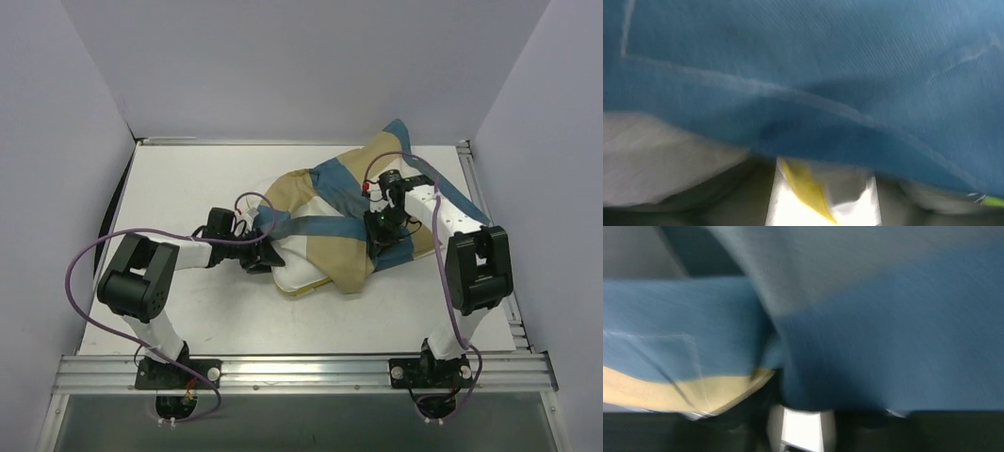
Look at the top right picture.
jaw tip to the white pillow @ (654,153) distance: 7.6 cm
